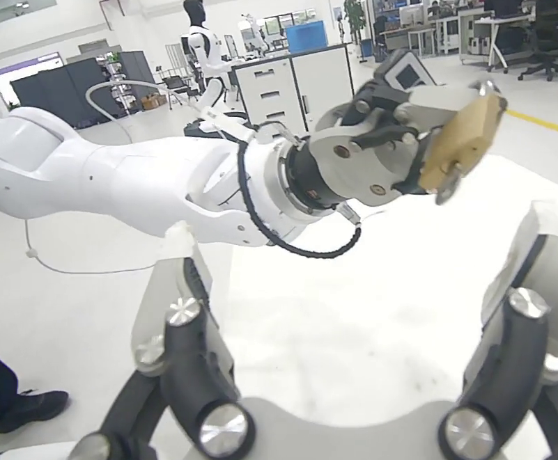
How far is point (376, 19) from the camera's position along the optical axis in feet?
18.289

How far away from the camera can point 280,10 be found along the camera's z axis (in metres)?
5.906

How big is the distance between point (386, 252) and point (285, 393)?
25.6cm

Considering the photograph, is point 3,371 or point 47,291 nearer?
point 3,371

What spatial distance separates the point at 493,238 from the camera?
454 mm

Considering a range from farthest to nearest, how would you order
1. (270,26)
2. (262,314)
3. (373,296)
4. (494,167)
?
(270,26) → (494,167) → (262,314) → (373,296)

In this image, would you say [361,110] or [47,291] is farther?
[47,291]

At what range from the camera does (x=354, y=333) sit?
0.404 metres

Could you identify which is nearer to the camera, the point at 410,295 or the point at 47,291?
the point at 410,295

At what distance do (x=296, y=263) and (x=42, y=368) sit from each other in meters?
1.679

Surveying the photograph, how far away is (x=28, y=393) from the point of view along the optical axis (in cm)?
151.8

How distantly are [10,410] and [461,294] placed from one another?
1586mm

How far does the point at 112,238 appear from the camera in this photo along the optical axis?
273.2 centimetres

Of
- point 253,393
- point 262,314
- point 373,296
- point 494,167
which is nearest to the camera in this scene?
point 253,393

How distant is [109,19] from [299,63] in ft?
17.792

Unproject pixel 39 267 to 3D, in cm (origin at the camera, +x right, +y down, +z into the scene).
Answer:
(-166.3, 26.0, 252.3)

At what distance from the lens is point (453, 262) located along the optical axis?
44.2cm

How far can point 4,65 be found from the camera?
5857 millimetres

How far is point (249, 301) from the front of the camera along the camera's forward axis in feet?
1.710

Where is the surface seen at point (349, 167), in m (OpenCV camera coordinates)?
(0.050, -0.044, 0.231)

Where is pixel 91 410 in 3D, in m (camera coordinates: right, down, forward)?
(-0.729, 0.705, 1.410)

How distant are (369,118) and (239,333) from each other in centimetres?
35.6

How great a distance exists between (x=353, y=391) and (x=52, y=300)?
7.536 ft
